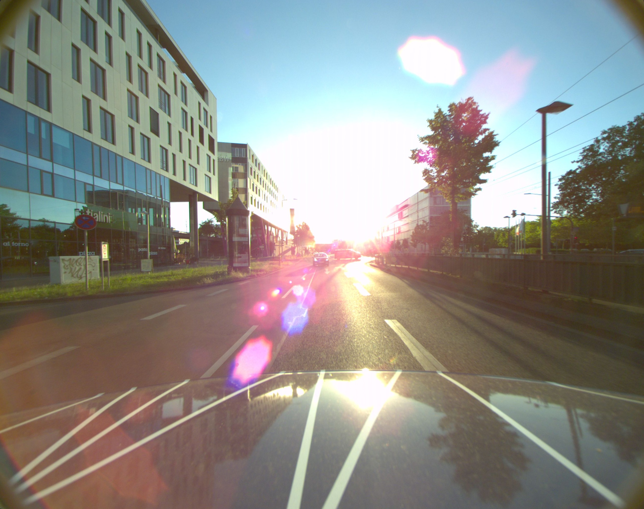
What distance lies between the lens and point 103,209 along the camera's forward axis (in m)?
19.2

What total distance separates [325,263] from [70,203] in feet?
69.3

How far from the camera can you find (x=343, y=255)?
136ft

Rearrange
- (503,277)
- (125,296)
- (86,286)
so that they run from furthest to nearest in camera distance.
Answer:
1. (86,286)
2. (125,296)
3. (503,277)

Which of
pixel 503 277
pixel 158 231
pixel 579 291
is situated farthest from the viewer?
pixel 158 231

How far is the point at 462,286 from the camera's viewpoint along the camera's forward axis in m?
8.43

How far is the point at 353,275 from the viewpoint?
15.2m

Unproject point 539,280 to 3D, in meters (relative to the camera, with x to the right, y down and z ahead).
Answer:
(5.28, 0.56, 5.53)

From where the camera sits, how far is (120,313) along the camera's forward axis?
21.9 feet

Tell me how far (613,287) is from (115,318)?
36.8 feet

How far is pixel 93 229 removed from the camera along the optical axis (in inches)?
343

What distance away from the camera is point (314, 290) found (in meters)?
10.2

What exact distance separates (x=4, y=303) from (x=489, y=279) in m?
15.7

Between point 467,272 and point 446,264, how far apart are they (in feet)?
5.08

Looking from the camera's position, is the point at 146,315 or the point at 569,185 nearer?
the point at 146,315

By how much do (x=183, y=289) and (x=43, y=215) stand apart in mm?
14079

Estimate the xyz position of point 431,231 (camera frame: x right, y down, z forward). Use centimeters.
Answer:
(3296, -785, 6856)

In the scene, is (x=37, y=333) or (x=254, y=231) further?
(x=254, y=231)

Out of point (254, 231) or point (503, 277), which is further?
point (254, 231)

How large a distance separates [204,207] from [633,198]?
64.7 meters

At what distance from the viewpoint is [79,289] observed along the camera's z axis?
9.64 metres

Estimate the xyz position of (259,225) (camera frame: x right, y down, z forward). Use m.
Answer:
(-20.40, -10.22, 72.61)

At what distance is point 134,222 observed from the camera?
2235 cm
